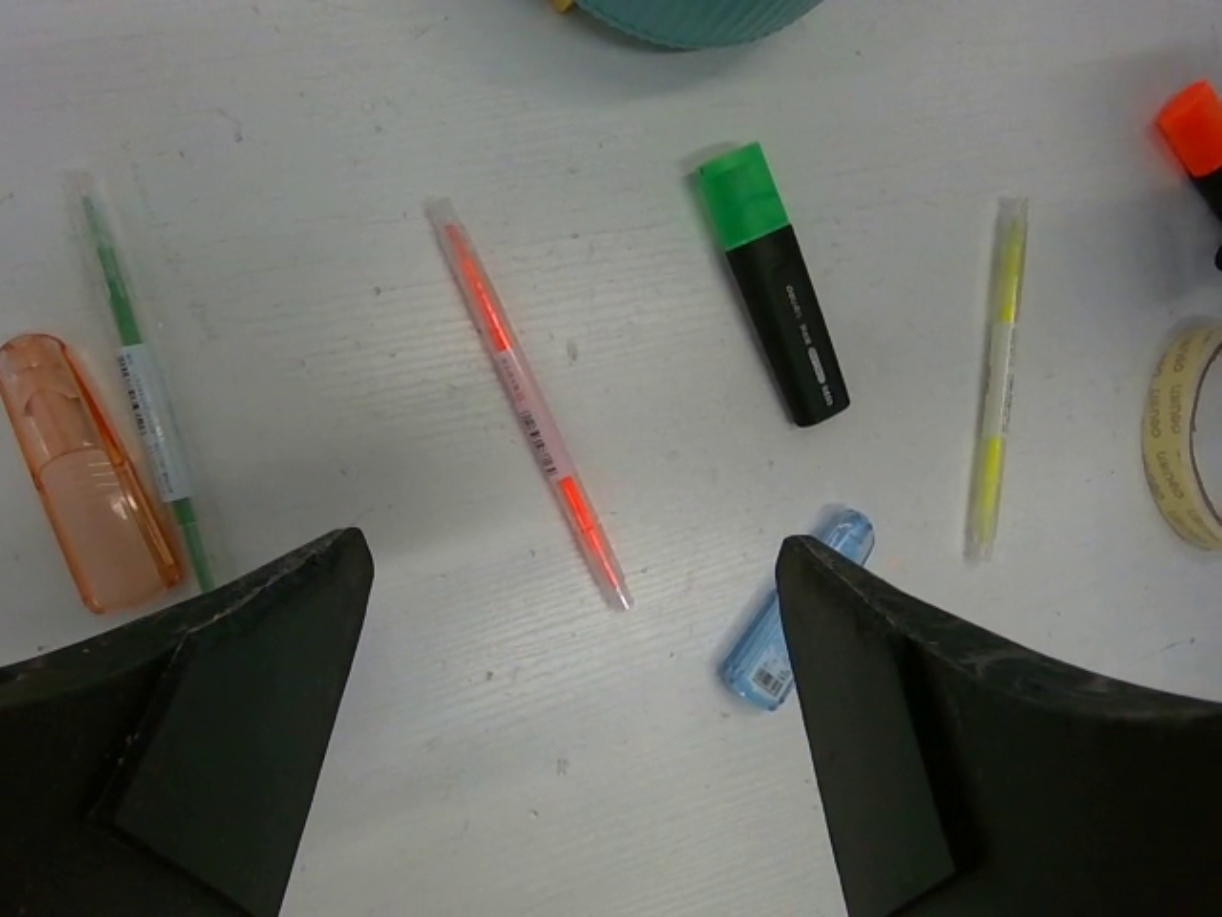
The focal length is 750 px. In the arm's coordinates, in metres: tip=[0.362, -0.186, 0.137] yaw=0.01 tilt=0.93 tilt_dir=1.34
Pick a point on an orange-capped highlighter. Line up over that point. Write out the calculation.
Orange-capped highlighter: at (111, 539)
Where the gripper would land: (479, 515)
Error right in the picture ≈ -0.110 m
Error up in the picture ≈ -0.005 m
Picture right, in the arm's axes = (cos(yaw), sin(yaw)) = (cos(0.01), sin(0.01)) = (1.000, 0.010)
Picture up, in the arm's axes = (-sin(yaw), cos(yaw)) = (-0.010, 1.000)
Move = error right × picture right + error up × picture up = -0.110 × (1.000, 0.010) + (-0.005) × (-0.010, 1.000) = (-0.110, -0.006) m
Target = tip + move = (0.362, -0.186) + (-0.110, -0.006) = (0.252, -0.192) m
Length of the move = √((-0.110)² + (-0.006)²) = 0.110 m
Lined up before the move (within 0.02 m)? 0.110 ≥ 0.02, so no
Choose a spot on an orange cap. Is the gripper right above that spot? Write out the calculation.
Orange cap: at (1190, 123)
Where the gripper would land: (479, 515)
Error right in the picture ≈ 0.309 m
Error up in the picture ≈ 0.171 m
Picture right, in the arm's axes = (cos(yaw), sin(yaw)) = (cos(0.01), sin(0.01)) = (1.000, 0.010)
Picture up, in the arm's axes = (-sin(yaw), cos(yaw)) = (-0.010, 1.000)
Move = error right × picture right + error up × picture up = 0.309 × (1.000, 0.010) + 0.171 × (-0.010, 1.000) = (0.307, 0.174) m
Target = tip + move = (0.362, -0.186) + (0.307, 0.174) = (0.669, -0.012) m
Length of the move = √(0.307² + 0.174²) = 0.353 m
Lined up (within 0.02 m)? 0.353 ≥ 0.02, so no
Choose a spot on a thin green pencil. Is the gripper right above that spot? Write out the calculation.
Thin green pencil: at (146, 390)
Where the gripper would land: (479, 515)
Error right in the picture ≈ -0.103 m
Error up in the picture ≈ 0.040 m
Picture right, in the arm's axes = (cos(yaw), sin(yaw)) = (cos(0.01), sin(0.01)) = (1.000, 0.010)
Picture up, in the arm's axes = (-sin(yaw), cos(yaw)) = (-0.010, 1.000)
Move = error right × picture right + error up × picture up = -0.103 × (1.000, 0.010) + 0.040 × (-0.010, 1.000) = (-0.103, 0.039) m
Target = tip + move = (0.362, -0.186) + (-0.103, 0.039) = (0.259, -0.147) m
Length of the move = √((-0.103)² + 0.039²) = 0.110 m
Lined up (within 0.02 m)? 0.110 ≥ 0.02, so no
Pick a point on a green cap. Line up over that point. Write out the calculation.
Green cap: at (739, 191)
Where the gripper would land: (479, 515)
Error right in the picture ≈ 0.089 m
Error up in the picture ≈ 0.116 m
Picture right, in the arm's axes = (cos(yaw), sin(yaw)) = (cos(0.01), sin(0.01)) = (1.000, 0.010)
Picture up, in the arm's axes = (-sin(yaw), cos(yaw)) = (-0.010, 1.000)
Move = error right × picture right + error up × picture up = 0.089 × (1.000, 0.010) + 0.116 × (-0.010, 1.000) = (0.088, 0.117) m
Target = tip + move = (0.362, -0.186) + (0.088, 0.117) = (0.450, -0.069) m
Length of the move = √(0.088² + 0.117²) = 0.146 m
Lined up before the move (within 0.02 m)? 0.146 ≥ 0.02, so no
